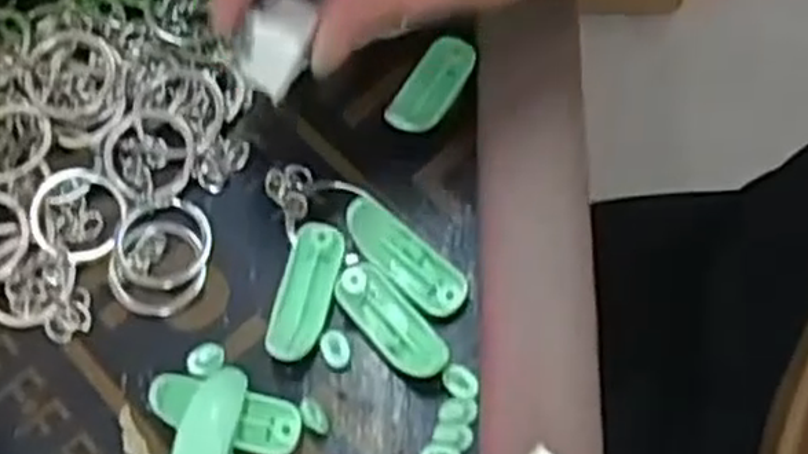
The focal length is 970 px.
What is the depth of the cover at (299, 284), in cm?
28.5
